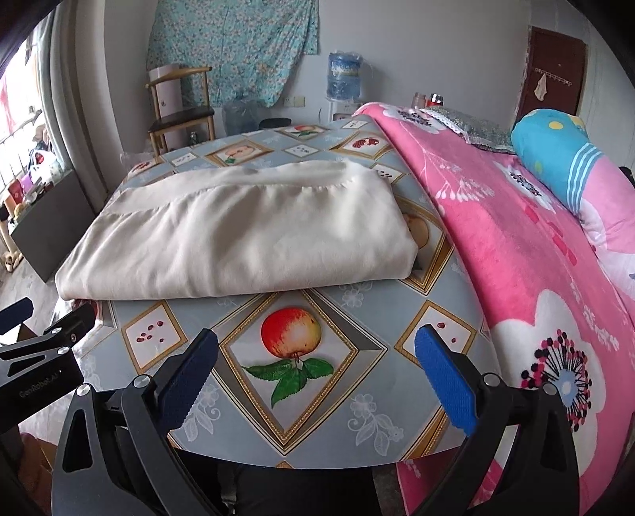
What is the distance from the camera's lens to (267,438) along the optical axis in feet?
0.51

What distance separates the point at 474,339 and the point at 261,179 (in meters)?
0.34

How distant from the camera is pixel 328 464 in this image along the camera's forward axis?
0.471ft

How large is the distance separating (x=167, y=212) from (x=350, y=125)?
529 mm

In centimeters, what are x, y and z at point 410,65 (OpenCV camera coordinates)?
(79.7, -164.5, 142.2)

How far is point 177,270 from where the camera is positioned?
21.4 cm

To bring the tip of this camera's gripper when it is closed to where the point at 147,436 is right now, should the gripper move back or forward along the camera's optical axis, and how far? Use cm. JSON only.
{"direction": "back", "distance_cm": 8.8}

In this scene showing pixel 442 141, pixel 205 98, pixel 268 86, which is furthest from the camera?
pixel 268 86

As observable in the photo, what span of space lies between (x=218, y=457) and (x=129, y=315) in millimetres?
183

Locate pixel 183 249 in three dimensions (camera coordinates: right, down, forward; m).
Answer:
(-0.136, -0.015, 0.229)

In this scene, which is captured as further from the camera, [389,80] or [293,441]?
[389,80]

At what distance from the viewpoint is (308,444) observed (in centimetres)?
15.4

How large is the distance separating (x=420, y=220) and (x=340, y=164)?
6.74 inches

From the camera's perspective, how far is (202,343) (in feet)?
0.30

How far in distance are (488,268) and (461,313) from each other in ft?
0.33

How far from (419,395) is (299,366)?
10.9 centimetres

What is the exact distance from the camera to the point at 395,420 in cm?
16.4

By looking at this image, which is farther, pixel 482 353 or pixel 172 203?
pixel 172 203

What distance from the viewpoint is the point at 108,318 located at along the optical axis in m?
0.21

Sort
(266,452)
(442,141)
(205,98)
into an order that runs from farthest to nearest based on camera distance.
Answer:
(205,98), (442,141), (266,452)

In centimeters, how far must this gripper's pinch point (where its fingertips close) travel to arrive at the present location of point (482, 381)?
8.8

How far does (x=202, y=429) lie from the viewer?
0.505 feet

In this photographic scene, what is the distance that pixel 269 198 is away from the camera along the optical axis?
0.981 feet

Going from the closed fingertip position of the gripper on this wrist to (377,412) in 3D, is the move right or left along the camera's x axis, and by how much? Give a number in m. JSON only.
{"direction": "right", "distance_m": 0.051}

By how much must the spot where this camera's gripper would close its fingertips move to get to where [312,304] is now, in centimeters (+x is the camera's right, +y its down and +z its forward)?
(-0.3, 0.4, 11.4)

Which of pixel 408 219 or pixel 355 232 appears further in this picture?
pixel 408 219

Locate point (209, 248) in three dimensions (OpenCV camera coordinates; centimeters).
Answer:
(-10.4, -1.5, 22.6)
